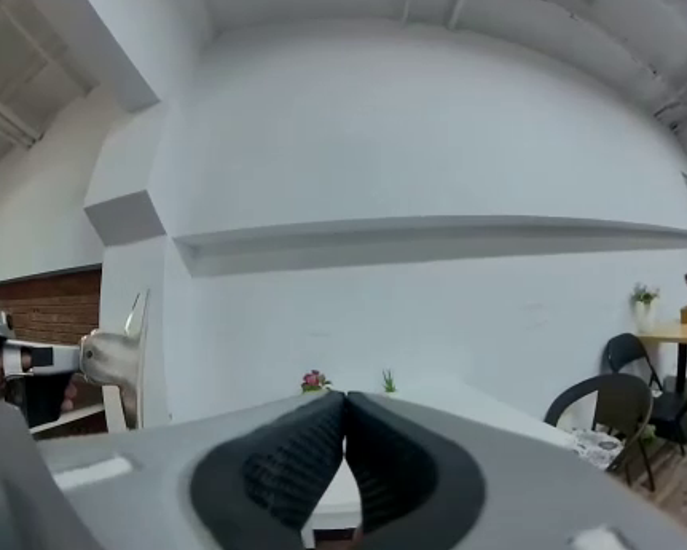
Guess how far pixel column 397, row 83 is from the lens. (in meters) roughly 1.074 m
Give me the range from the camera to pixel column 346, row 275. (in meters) roughly 1.048 m
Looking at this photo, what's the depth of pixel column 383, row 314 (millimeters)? roughly 1020 mm
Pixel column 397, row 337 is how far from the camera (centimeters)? roughly 100.5 cm
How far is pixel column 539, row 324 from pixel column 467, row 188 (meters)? roughly 0.786 m
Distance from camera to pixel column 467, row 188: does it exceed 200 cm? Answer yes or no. no
